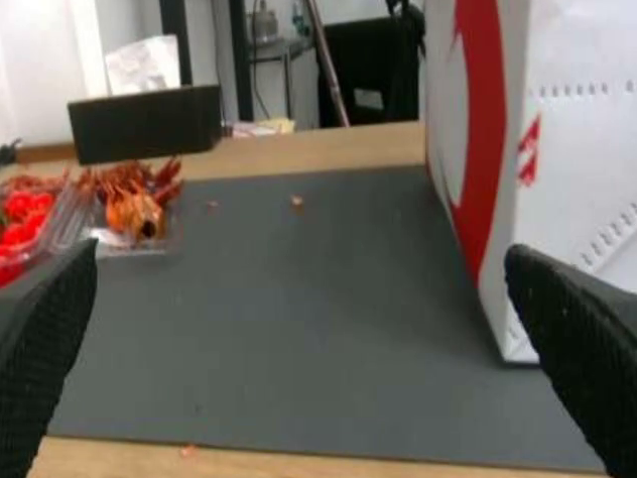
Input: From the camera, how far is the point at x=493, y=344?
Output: Its depth is about 28.3 centimetres.
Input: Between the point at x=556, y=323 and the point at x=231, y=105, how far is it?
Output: Approximately 109.4 centimetres.
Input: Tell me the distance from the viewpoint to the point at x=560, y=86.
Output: I'd estimate 22.1 centimetres.
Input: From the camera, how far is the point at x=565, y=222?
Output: I'd estimate 23.5 centimetres.
